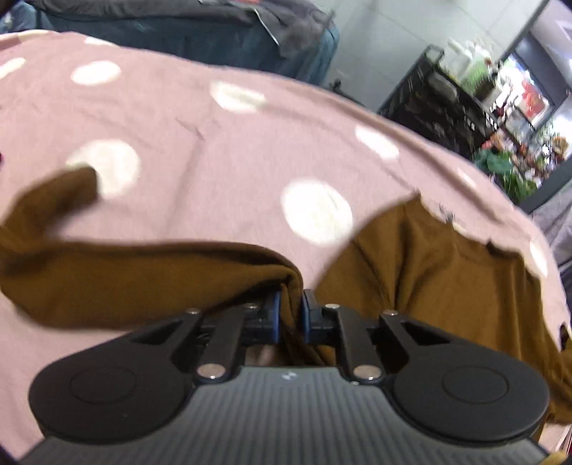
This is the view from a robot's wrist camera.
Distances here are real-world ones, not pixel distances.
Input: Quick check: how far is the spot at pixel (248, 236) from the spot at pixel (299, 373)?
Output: approx 0.134 metres
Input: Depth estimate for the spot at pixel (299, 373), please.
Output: Somewhere near 0.062 metres.
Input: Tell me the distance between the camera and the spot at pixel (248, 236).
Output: Maybe 0.188 metres.
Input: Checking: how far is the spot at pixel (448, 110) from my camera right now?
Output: Roughly 0.755 metres.
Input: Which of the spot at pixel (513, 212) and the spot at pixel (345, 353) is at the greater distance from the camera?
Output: It would be the spot at pixel (513, 212).
